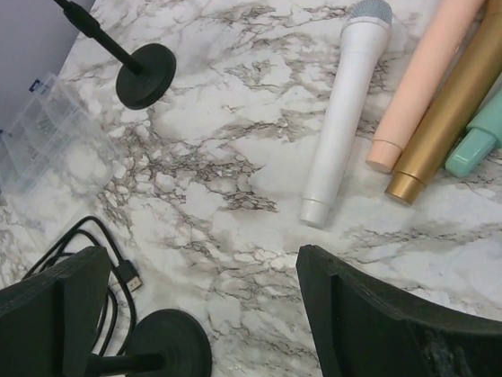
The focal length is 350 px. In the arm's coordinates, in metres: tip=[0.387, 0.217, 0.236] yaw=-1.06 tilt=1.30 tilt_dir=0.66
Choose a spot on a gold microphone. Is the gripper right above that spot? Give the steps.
Gold microphone: pixel (477, 70)
Where the gripper would land: (324, 307)
Error right in the image ~ 0.159 m
Error up in the image ~ 0.175 m
Image right, in the arm's axes = (cos(yaw), sin(yaw)) = (cos(-1.06), sin(-1.06)) = (0.489, -0.872)
Image up, in the arm's axes = (-sin(yaw), cos(yaw)) = (0.872, 0.489)
Move = error right * image right + error up * image up = 0.159 * (0.489, -0.872) + 0.175 * (0.872, 0.489) = (0.230, -0.053) m
Target = tip + move = (0.387, 0.217) + (0.230, -0.053) = (0.617, 0.164) m
Length of the move = sqrt(0.230**2 + (-0.053)**2) = 0.236 m
Lined up (within 0.02 m)? 0.236 >= 0.02, so no
